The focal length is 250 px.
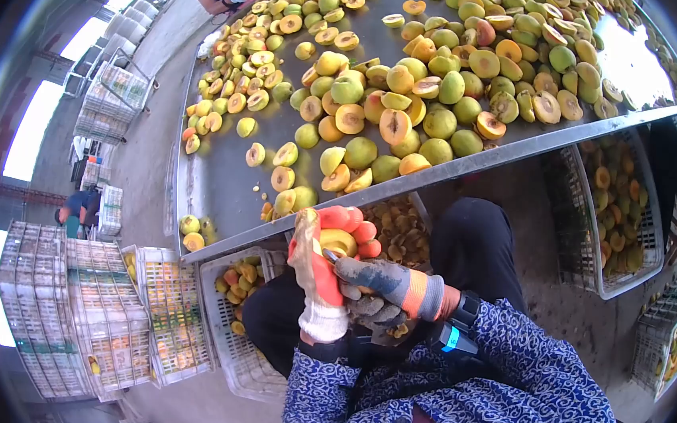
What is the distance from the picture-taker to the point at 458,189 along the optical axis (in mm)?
736

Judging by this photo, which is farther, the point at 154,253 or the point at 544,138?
the point at 154,253

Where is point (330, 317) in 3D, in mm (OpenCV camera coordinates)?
(-11, 140, 304)

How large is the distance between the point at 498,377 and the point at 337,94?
0.565 metres

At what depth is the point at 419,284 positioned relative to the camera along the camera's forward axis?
0.889 ft

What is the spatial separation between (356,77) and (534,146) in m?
0.351

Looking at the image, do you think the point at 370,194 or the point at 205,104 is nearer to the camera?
the point at 370,194

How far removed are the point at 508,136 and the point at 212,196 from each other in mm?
734

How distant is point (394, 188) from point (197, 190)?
613mm

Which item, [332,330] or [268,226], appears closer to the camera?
[332,330]

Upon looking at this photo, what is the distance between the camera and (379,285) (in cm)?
26.7

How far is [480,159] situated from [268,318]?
485 millimetres

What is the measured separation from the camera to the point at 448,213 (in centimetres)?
31.0

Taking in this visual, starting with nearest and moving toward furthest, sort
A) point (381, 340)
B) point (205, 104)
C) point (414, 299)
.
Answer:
point (414, 299), point (205, 104), point (381, 340)

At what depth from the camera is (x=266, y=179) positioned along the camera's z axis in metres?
0.566

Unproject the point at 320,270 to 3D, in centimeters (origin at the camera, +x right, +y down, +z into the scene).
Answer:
(-2.2, 7.1, 28.8)

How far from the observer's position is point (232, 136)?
661mm

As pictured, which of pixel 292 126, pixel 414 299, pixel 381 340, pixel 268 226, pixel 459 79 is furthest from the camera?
pixel 381 340

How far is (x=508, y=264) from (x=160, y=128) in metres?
2.349

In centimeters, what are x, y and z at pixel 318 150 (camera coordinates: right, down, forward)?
(-4.5, -13.7, 53.7)

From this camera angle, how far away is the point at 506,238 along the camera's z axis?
0.285 m

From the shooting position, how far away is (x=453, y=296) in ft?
0.886

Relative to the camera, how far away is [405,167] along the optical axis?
1.250 ft
